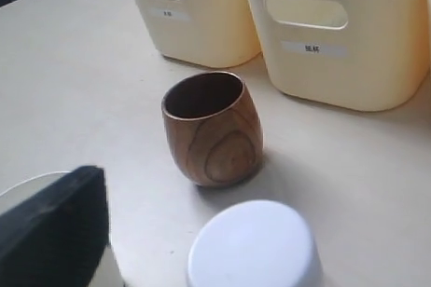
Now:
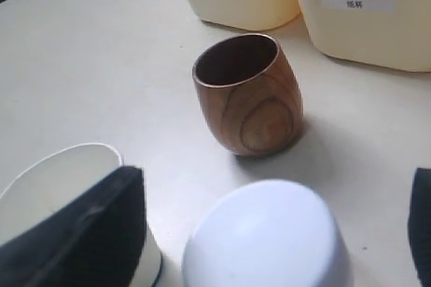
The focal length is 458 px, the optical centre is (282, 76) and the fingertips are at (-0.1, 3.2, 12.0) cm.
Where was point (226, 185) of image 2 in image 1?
[189, 215]
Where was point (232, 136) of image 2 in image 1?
[197, 167]
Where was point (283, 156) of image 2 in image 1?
[243, 187]
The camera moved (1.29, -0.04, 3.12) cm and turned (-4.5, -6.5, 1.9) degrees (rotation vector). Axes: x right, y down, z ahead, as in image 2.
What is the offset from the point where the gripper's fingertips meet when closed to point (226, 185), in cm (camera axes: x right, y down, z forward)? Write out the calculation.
In image 1: (189, 215)
Lens distortion: small
Corrected for the turn = (189, 215) rotated by (4.5, 6.5, -1.9) degrees = (247, 177)
Parallax in x = 247 - 226 = 21 px
Pixels from centre = 247 - 282 = -35 px
Depth = (focal length * move right - pixels from centre * move ahead) / parallax = (458 * 1.29 - (-35) * 3.12) / 21 = (590.82 - (-109.2)) / 21 = 700.02 / 21 = 33.3 cm
Right of the camera = (x - centre x) * depth / focal length = (226 - 282) * 33.3 / 458 = -4.1 cm
Down from the camera = (y - centre y) * depth / focal length = (185 - 76) * 33.3 / 458 = 7.9 cm
From the fingertips = (right, down, depth) - fingertips = (-4.1, 7.9, 33.3) - (-0.1, 3.2, 12.0) = (-4.0, 4.7, 21.3) cm
Between the fingers? no
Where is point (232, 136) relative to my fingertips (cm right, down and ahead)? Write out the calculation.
In image 1: (197, 167)
Lens distortion: small
Corrected for the turn = (197, 167) rotated by (4.5, 6.5, -1.9) degrees = (253, 131)
Parallax in x = 253 - 232 = 21 px
Pixels from centre = 253 - 282 = -29 px
Depth = (focal length * move right - pixels from centre * move ahead) / parallax = (458 * 1.29 - (-29) * 3.12) / 21 = (590.82 - (-90.48)) / 21 = 681.3 / 21 = 32.4 cm
Right of the camera = (x - centre x) * depth / focal length = (232 - 282) * 32.4 / 458 = -3.5 cm
Down from the camera = (y - centre y) * depth / focal length = (136 - 76) * 32.4 / 458 = 4.2 cm
From the fingertips = (right, down, depth) - fingertips = (-3.5, 4.2, 32.4) - (-0.1, 3.2, 12.0) = (-3.4, 1.0, 20.4) cm
Between the fingers? no
